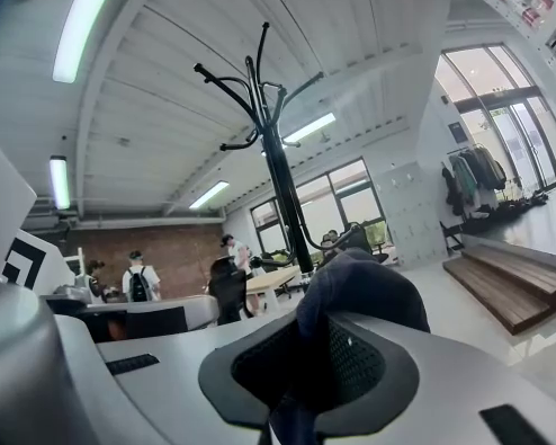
**distance camera the spot at pixel (342, 186)
a. 6.97 m b. 3.64 m c. 25.51 m d. 13.34 m**
b. 3.64 m

**What depth would a depth sensor at the camera report for the spot at pixel (415, 268)?
a. 1.11 m b. 2.25 m c. 0.54 m**
b. 2.25 m

**How far away does the spot at pixel (171, 259) sit from the point where this was shot?
a. 3.84 m b. 6.76 m c. 11.90 m**
a. 3.84 m

**Guess how far the spot at pixel (362, 115) is from the lens.
a. 1.47 m b. 2.47 m**
b. 2.47 m

**What's the distance between the spot at pixel (407, 148) and the spot at pixel (191, 283)?
a. 5.66 m b. 8.40 m**
a. 5.66 m

**What's the distance to the spot at pixel (191, 283) from the camera position?
a. 2.40 m b. 6.49 m c. 1.46 m d. 3.95 m**
d. 3.95 m

